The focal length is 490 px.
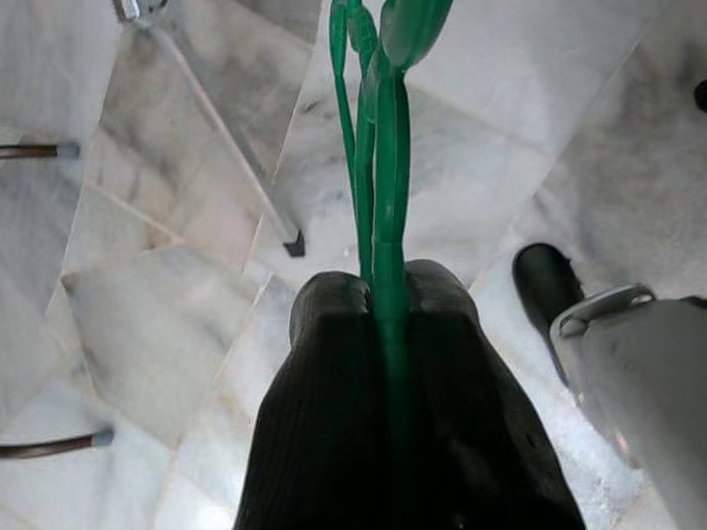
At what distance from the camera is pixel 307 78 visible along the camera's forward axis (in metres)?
0.643

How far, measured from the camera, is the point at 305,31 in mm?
640

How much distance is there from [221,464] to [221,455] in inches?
0.49

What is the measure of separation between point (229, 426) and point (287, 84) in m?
0.488

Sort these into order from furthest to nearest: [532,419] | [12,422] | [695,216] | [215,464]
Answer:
[12,422] → [215,464] → [695,216] → [532,419]

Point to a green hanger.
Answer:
[371, 134]

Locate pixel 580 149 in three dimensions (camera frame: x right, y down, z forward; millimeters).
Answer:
(274, -139, 582)

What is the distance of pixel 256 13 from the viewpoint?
65.5cm

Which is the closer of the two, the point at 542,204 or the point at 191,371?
the point at 542,204

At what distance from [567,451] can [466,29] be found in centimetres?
53.8

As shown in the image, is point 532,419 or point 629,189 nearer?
point 532,419

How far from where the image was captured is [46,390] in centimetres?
79.0

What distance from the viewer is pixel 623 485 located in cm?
58.5

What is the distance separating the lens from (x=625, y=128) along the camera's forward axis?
571 millimetres

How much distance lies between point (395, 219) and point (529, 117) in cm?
58.0

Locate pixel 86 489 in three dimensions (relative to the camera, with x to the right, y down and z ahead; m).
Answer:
(-0.435, 0.365, 0.774)

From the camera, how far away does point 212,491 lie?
2.322 feet

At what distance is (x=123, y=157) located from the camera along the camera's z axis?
28.38 inches
